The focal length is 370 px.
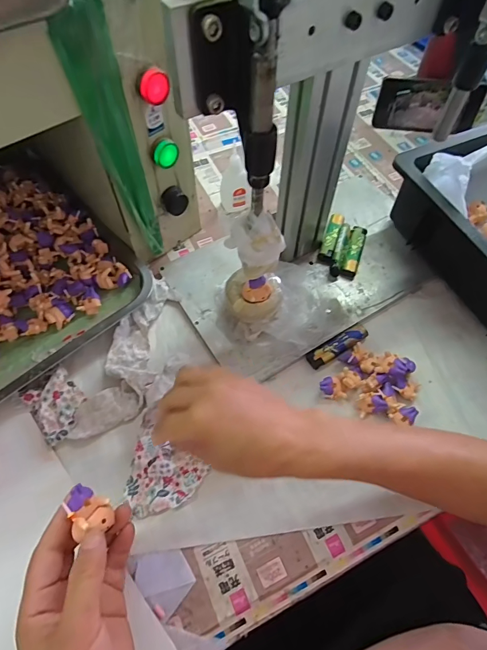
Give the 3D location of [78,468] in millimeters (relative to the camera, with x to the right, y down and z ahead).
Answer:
(-164, 142, 372)

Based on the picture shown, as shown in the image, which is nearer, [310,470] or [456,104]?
[310,470]

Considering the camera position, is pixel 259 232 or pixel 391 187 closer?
pixel 259 232

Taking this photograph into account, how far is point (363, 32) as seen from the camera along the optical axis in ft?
0.91

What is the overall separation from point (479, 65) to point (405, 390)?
302 mm

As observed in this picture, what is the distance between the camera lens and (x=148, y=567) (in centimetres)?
33.0

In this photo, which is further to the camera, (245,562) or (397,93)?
(397,93)

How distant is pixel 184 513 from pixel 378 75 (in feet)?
2.67

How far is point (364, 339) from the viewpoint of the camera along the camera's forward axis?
448 millimetres

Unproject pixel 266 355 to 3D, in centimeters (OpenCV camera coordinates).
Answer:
(2.6, 3.5, 42.6)

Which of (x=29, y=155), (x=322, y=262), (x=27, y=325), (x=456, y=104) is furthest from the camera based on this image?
(x=29, y=155)

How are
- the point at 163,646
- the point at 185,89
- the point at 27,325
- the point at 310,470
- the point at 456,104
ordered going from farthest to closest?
the point at 27,325
the point at 456,104
the point at 163,646
the point at 310,470
the point at 185,89

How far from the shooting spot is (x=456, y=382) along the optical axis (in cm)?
41.7

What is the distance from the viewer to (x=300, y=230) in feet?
1.49

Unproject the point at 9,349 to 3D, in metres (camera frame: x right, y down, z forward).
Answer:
(-0.261, 0.027, 0.417)

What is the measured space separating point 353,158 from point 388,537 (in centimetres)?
54.7

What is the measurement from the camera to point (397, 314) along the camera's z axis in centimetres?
46.6

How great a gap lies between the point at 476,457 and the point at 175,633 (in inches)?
11.11

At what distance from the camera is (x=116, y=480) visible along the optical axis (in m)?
0.36

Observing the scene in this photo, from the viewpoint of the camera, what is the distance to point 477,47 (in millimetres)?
310

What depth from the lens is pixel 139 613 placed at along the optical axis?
31.3 cm

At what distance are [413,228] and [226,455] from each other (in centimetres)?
37.7

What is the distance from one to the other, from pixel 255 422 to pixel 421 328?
283 mm
